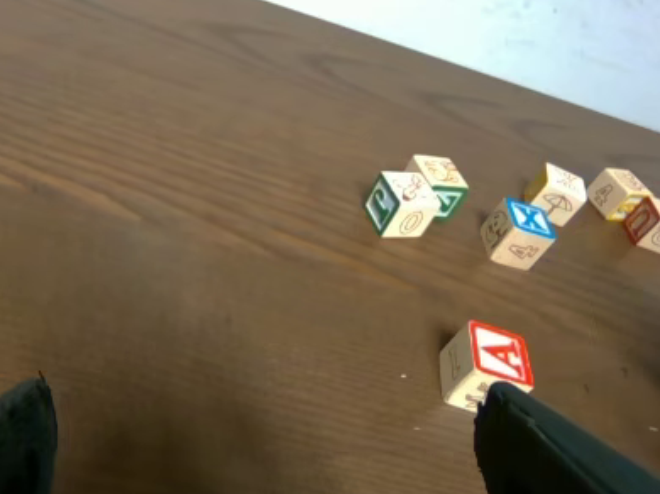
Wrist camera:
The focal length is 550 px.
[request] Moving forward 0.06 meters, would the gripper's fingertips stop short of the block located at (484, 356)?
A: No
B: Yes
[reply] B
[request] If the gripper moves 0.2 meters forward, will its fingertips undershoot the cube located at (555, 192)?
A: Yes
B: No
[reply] A
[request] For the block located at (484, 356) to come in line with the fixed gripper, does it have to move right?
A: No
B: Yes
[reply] A
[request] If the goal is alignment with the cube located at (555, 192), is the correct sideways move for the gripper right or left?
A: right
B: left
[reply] A
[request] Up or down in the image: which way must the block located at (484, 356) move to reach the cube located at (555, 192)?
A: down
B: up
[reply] B
